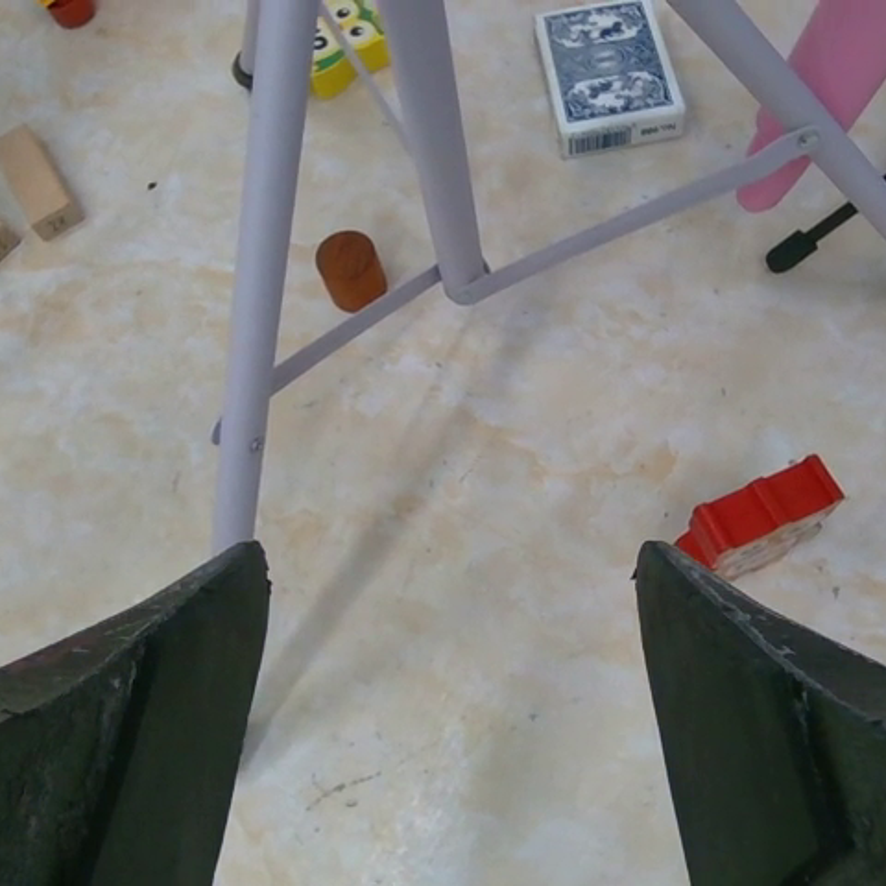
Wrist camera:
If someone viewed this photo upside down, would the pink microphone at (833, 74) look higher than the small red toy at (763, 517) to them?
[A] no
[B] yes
[A]
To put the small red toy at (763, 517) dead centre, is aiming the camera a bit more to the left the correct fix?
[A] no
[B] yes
[A]
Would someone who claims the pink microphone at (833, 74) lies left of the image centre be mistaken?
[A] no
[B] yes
[B]
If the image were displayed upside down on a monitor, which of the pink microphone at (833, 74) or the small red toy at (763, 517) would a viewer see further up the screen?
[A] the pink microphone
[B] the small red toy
[B]
